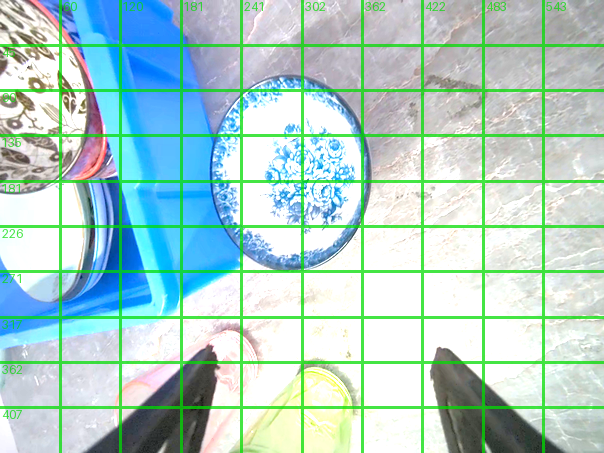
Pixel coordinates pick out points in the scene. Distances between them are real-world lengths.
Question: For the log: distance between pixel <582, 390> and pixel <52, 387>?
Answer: Around 0.687 meters.

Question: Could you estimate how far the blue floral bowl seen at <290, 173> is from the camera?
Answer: Around 0.214 meters.

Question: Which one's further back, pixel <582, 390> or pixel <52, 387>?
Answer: Pixel <52, 387>.

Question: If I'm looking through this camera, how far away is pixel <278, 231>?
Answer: Around 0.207 meters.

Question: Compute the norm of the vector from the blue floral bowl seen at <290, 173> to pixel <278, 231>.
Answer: Around 0.047 meters.

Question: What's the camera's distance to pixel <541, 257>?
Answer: Around 0.156 meters.

